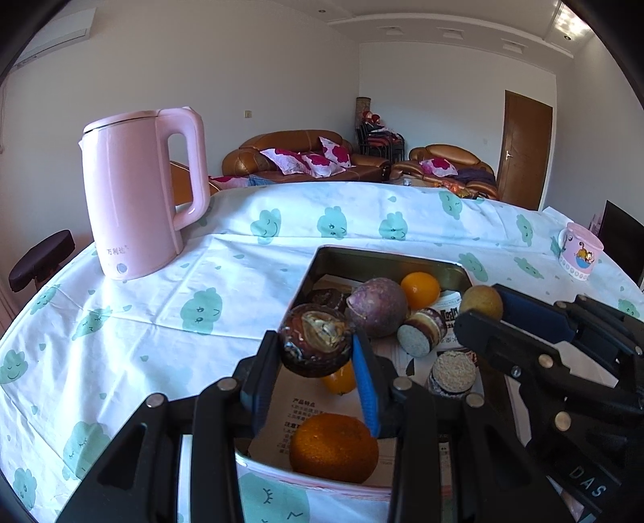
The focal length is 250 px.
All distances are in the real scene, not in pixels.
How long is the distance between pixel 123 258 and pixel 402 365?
0.34m

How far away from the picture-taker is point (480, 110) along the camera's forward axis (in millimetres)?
2553

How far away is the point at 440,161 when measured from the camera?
282.9 centimetres

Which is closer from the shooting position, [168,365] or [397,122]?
[168,365]

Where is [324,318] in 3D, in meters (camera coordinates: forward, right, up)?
(0.114, 0.004, -0.020)

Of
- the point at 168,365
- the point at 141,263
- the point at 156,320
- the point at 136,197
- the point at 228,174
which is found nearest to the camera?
the point at 168,365

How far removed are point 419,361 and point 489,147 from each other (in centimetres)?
427.7

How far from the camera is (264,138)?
2.28 meters

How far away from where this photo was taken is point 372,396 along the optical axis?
7.4 cm

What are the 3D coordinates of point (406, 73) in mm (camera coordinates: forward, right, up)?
(2887, 1550, 3419)

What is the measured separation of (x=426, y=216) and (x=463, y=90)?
4207mm

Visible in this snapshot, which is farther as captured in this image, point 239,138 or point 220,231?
point 239,138

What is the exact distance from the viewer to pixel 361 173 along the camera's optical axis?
2640mm

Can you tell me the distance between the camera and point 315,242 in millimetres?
341

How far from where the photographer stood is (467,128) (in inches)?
111.68

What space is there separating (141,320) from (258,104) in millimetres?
2842

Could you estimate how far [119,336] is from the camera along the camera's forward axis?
18.2cm

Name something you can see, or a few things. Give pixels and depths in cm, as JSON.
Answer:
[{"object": "tin", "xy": [387, 262], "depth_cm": 23.6}, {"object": "dark brown wrinkled round fruit", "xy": [316, 342], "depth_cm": 10.7}, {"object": "wrapped snack", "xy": [423, 332], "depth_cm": 16.2}, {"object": "pink kettle", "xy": [137, 193], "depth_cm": 23.4}]
